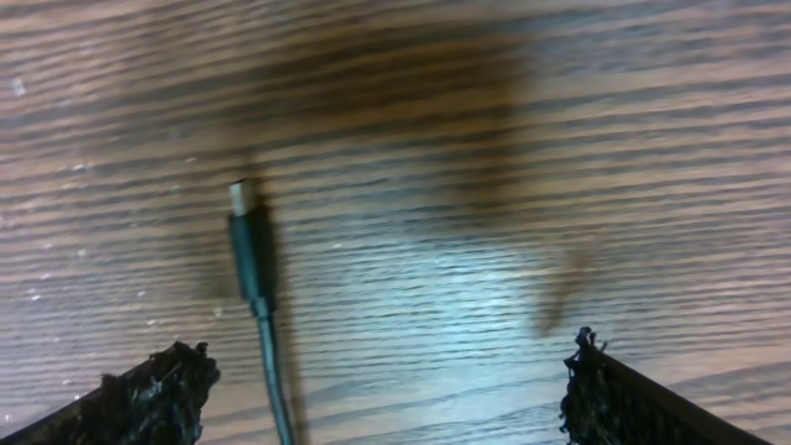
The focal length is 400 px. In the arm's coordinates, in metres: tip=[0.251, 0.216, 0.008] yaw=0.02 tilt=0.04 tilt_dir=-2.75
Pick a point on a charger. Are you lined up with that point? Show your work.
Charger: pixel (250, 265)
Spot straight below the gripper: (394, 317)
Gap right in the picture ≈ -0.034 m
Gap up in the picture ≈ 0.023 m
Picture right, in the arm's axes = (cos(yaw), sin(yaw)) = (cos(0.02), sin(0.02)) = (1.000, 0.020)
Picture up, in the arm's axes = (-sin(yaw), cos(yaw)) = (-0.020, 1.000)
Move = gap right * picture right + gap up * picture up = -0.034 * (1.000, 0.020) + 0.023 * (-0.020, 1.000) = (-0.034, 0.022) m
Goal = tip + move = (0.251, 0.216) + (-0.034, 0.022) = (0.217, 0.238) m
Distance to move = sqrt((-0.034)^2 + 0.022^2) = 0.040 m
Lined up (within 0.02 m)? 0.040 >= 0.02, so no
